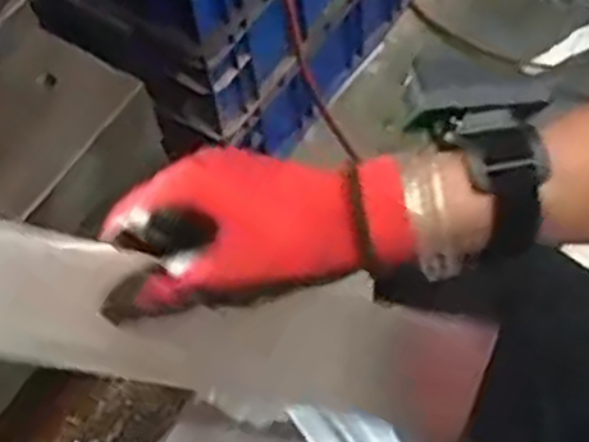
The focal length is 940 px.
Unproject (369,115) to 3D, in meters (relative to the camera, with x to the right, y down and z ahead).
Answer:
(0.119, -0.164, 1.480)

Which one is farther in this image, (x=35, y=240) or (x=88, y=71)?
(x=88, y=71)

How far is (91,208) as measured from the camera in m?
0.597

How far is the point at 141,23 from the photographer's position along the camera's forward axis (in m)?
1.079

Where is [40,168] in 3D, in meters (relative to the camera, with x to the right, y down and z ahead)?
(-0.153, -0.031, 0.584)

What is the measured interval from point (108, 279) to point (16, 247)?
4.1 cm

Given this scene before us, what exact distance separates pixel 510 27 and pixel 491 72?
0.346 feet

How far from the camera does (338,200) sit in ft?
1.346

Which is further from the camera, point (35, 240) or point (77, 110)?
point (77, 110)

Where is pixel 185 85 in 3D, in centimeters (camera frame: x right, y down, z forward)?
(-12.9, -16.1, 114.4)

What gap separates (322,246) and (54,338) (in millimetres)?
129

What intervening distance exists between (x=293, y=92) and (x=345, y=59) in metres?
0.174

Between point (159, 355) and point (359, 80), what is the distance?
3.550ft

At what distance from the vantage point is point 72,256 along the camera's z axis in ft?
1.361

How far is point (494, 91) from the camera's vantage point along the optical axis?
139.8 centimetres

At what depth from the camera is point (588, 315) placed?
506mm

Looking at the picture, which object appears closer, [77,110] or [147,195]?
[147,195]

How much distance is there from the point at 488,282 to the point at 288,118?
821 mm

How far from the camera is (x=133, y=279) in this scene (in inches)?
16.44

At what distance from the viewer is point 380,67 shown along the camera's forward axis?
1437 mm

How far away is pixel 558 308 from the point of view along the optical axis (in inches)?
19.57
